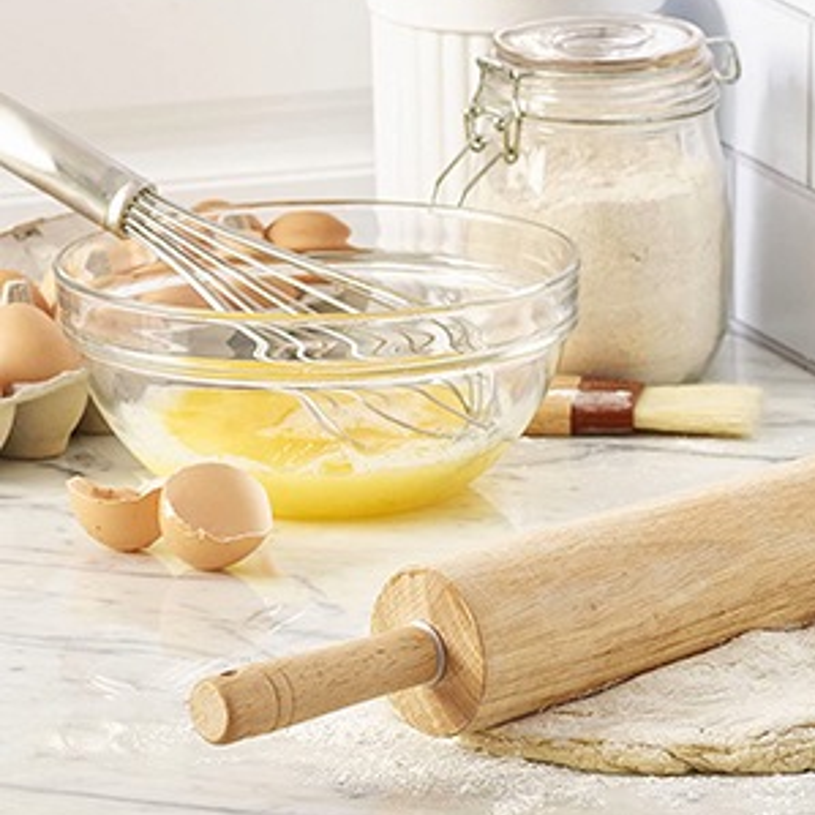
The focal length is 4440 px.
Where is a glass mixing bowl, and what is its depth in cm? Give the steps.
Pixel: (333, 366)
Opposite edges: (88, 366), (562, 339)
Span in pixels = √((562 - 88)² + (366 - 339)²) = 475 px
True span ≈ 20.6 cm
Distance from the camera = focal length · true span / span in pixels = 4440 · 20.6 / 475 = 192.6 cm
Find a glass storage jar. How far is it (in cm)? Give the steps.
Pixel: (614, 178)
Opposite edges: (565, 20), (677, 380)
Span in pixels = √((677 - 565)² + (380 - 20)²) = 377 px
True span ≈ 17.5 cm
Distance from the camera = focal length · true span / span in pixels = 4440 · 17.5 / 377 = 206.1 cm
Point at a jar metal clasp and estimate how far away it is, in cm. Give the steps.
Pixel: (489, 126)
Opposite edges: (459, 203), (508, 66)
Span in pixels = √((508 - 459)² + (203 - 66)²) = 145 px
True span ≈ 6.8 cm
Distance from the camera = focal length · true span / span in pixels = 4440 · 6.8 / 145 = 208.2 cm
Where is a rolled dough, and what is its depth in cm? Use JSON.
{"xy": [783, 701], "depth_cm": 170.2}
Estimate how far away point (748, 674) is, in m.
1.723
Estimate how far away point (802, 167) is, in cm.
211.8
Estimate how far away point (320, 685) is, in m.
1.630
